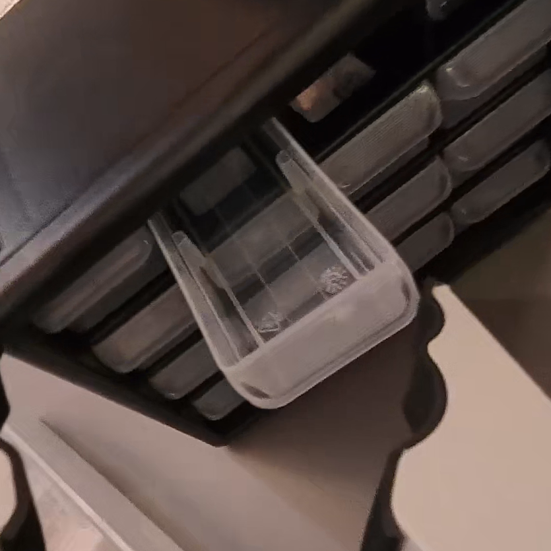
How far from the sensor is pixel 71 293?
7.27 inches

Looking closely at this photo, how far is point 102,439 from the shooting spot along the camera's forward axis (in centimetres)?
37.6

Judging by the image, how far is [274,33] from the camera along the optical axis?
0.175 meters

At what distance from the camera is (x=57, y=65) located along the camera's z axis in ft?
0.702

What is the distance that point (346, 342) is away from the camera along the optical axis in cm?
16.4

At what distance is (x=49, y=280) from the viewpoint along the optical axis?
0.556ft

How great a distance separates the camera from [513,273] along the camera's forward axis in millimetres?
339

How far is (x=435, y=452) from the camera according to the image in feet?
0.267

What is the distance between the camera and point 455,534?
0.226ft
